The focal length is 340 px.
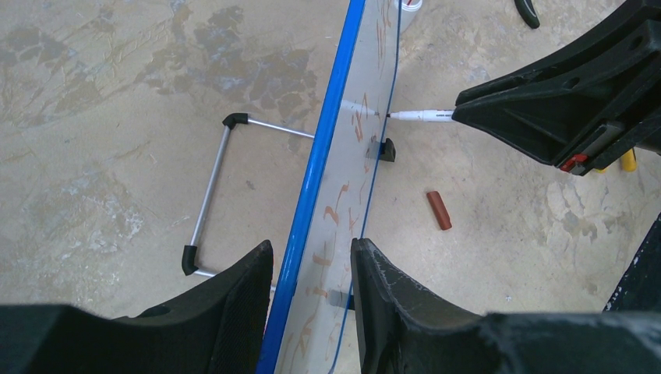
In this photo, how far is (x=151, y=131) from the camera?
1.029 feet

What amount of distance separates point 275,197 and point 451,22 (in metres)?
0.301

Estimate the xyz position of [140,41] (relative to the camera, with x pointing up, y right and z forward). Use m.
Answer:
(0.147, -0.193, 0.328)

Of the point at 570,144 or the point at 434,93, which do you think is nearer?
the point at 570,144

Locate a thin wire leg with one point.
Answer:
(206, 195)

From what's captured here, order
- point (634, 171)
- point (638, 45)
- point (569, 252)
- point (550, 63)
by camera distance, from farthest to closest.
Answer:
1. point (634, 171)
2. point (569, 252)
3. point (550, 63)
4. point (638, 45)

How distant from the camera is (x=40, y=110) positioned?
29.9cm

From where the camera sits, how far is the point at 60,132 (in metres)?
0.299

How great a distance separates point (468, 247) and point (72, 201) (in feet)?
1.245

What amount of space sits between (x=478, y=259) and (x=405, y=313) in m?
0.315

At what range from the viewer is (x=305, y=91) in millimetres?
351

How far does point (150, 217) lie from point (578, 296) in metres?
0.449

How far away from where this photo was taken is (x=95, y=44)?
1.050 feet

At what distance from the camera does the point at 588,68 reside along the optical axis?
0.192m

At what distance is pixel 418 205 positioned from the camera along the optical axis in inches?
13.77

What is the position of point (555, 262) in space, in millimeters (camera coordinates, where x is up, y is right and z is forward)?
(-81, 244, 368)

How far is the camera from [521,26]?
423mm

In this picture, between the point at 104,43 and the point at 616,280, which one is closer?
the point at 104,43
